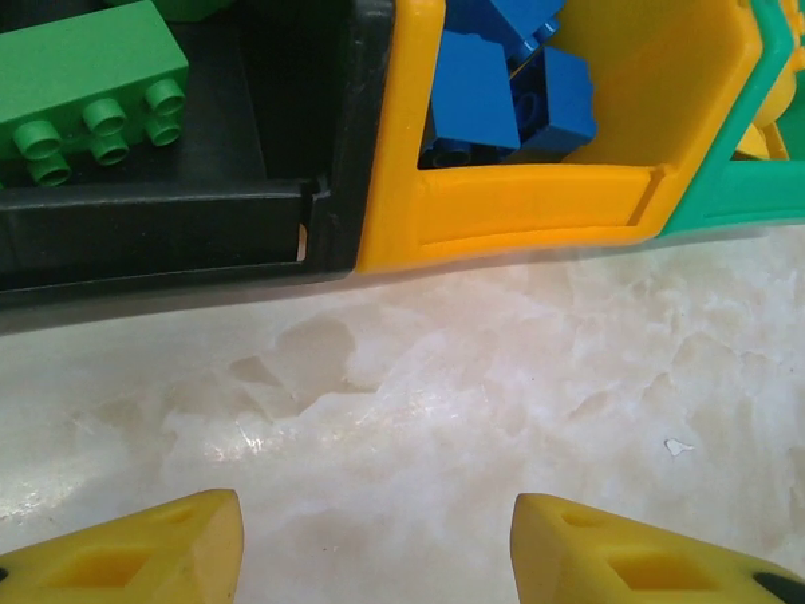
Operator: Put a dot at the midpoint of the green lego @ <91, 83> and the blue brick @ <472, 113>: is the green lego @ <91, 83> to the dot's right or left?
Robot: left
Operator: Scanning the camera image from right to left, does the blue lego @ <552, 90> show up earlier than the gripper?
Robot: yes
Operator: Coming at the green lego @ <91, 83> from the same side as the blue brick @ <472, 113>: is that the left or right in the camera image?
Robot: right
